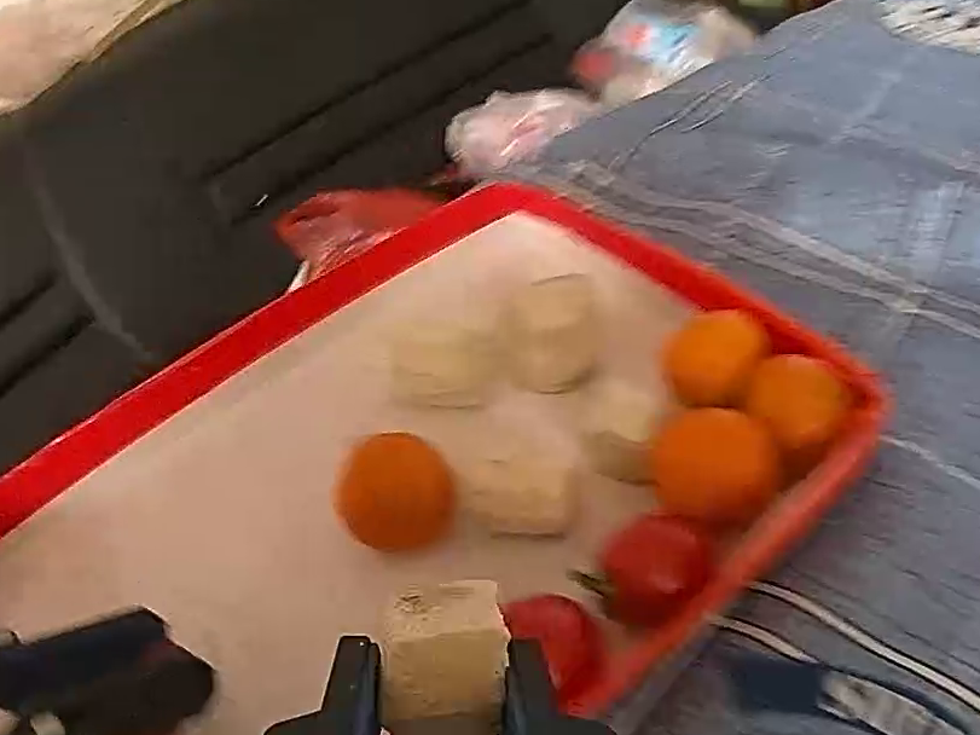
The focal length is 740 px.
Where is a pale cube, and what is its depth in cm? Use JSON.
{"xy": [442, 663], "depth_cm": 11.6}
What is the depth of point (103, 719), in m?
0.15
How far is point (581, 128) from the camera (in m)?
0.39
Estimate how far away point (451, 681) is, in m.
0.12
